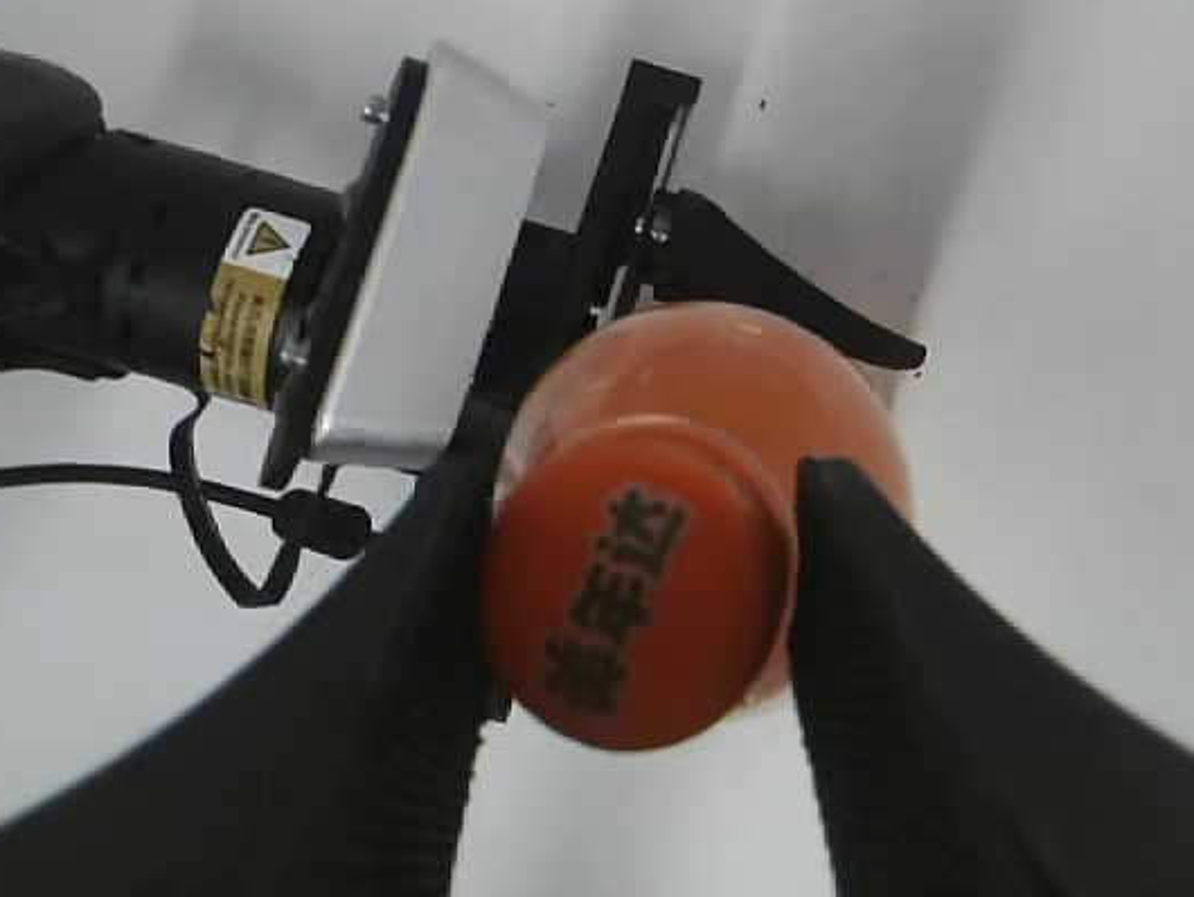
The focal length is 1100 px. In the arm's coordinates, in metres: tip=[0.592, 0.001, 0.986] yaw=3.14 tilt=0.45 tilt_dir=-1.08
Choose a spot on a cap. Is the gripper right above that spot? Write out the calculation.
Cap: at (636, 593)
Where the gripper would land: (650, 553)
Error right in the picture: about 0.002 m
Error up in the picture: about 0.000 m
Picture right, in the arm's axes = (cos(yaw), sin(yaw)) = (cos(3.14), sin(3.14)) = (-1.000, 0.002)
Picture up, in the arm's axes = (-sin(yaw), cos(yaw)) = (-0.002, -1.000)
Move = error right * picture right + error up * picture up = 0.002 * (-1.000, 0.002) + 0.000 * (-0.002, -1.000) = (-0.002, 0.000) m
New position = tip + move = (0.592, 0.001) + (-0.002, 0.000) = (0.590, 0.001) m
Length of the move = sqrt((-0.002)^2 + 0.000^2) = 0.002 m
Lined up (within 0.02 m)? 0.002 < 0.02, so yes
